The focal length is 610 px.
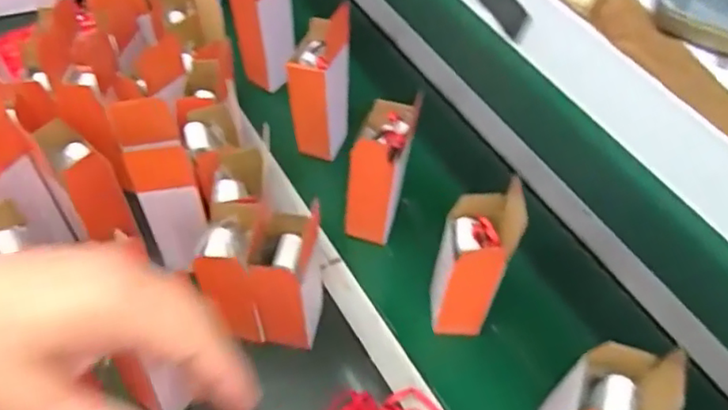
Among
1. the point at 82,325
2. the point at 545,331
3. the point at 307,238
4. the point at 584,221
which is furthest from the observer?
the point at 584,221

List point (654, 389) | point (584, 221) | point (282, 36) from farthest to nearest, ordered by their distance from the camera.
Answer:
point (282, 36), point (584, 221), point (654, 389)

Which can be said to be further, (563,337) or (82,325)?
(563,337)

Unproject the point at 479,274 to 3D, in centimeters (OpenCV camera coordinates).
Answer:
(11.9, 7.1, 62.4)

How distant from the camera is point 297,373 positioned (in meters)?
0.74

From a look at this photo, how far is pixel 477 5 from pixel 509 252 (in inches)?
12.49

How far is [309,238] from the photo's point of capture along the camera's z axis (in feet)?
1.96

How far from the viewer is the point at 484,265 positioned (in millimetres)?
610

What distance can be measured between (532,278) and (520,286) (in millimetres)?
19

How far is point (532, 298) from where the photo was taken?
741 mm

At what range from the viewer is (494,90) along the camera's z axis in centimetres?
116.5

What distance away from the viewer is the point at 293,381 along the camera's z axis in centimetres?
73.7

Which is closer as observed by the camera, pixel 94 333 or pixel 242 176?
pixel 94 333

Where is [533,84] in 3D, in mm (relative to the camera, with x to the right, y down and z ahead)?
(310, -221, 1108)

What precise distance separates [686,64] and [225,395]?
0.800 ft

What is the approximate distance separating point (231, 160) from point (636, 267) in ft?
1.73

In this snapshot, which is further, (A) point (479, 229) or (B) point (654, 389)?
(A) point (479, 229)

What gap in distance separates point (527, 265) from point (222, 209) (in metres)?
0.37

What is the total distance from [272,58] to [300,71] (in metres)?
0.19

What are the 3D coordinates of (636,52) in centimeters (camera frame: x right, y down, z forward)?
(11.7, -6.5, 26.1)

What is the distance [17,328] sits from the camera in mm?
239

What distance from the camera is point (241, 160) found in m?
0.66

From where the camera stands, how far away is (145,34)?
83.3cm
